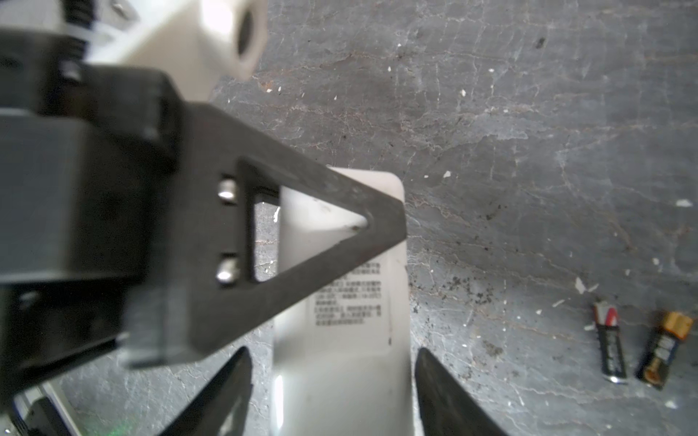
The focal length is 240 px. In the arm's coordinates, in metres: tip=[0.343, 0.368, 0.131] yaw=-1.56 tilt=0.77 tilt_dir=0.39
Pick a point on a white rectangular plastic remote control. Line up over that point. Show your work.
White rectangular plastic remote control: at (340, 377)
Spot straight below the gripper: (331, 358)
Offset right in the picture ≈ 0.005 m
Offset up in the picture ≈ -0.003 m
Picture right, in the arm's axes = (cos(yaw), sin(yaw)) = (cos(-1.56), sin(-1.56)) = (0.011, -1.000)
Picture up, in the arm's axes = (-sin(yaw), cos(yaw)) = (1.000, 0.011)
Move = offset right × picture right + offset up × picture up = 0.005 × (0.011, -1.000) + (-0.003) × (1.000, 0.011) = (-0.003, -0.005) m
New position = tip + move = (0.343, 0.368) + (-0.003, -0.005) = (0.340, 0.363) m
Distance to move = √((-0.003)² + (-0.005)²) = 0.006 m
Lined up before the move (within 0.02 m)? 0.006 < 0.02, so yes
